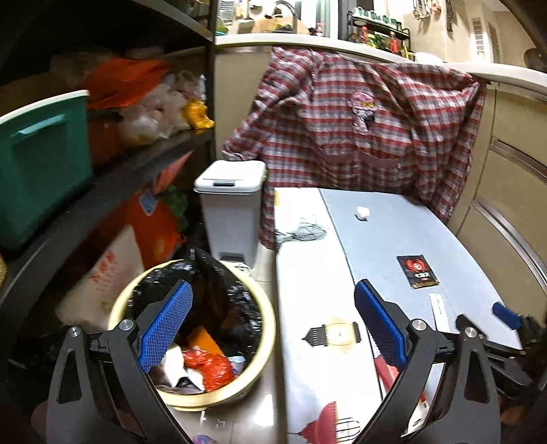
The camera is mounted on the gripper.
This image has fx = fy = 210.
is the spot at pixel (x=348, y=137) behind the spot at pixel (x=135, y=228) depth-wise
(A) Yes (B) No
A
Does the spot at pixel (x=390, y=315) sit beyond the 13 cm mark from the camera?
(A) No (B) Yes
A
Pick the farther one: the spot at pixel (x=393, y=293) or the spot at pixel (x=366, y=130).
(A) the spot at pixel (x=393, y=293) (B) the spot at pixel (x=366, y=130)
B
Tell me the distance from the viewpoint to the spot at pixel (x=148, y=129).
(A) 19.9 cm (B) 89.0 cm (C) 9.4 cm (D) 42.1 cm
D
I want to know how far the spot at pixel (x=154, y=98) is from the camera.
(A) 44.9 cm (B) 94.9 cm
A
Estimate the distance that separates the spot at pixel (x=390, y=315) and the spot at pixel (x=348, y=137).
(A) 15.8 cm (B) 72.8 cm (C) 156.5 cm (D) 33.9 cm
B
